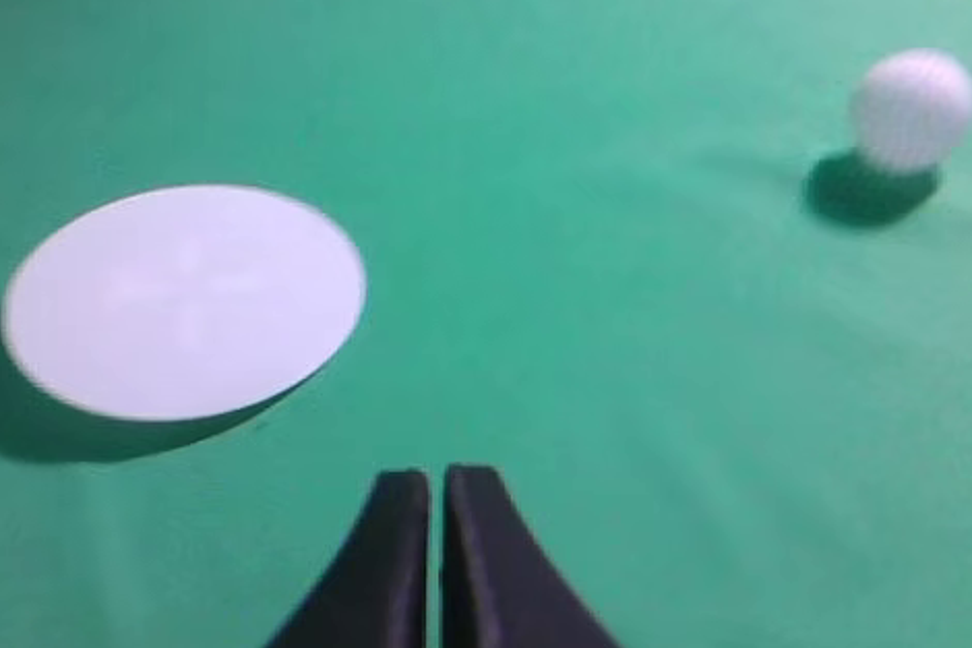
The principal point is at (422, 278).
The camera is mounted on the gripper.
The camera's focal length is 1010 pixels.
If the gripper's fingertips are the origin and the axes are the camera's (x forward, y left, z up), what are the ball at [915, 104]'s coordinates in mm?
=> (226, -164, 90)
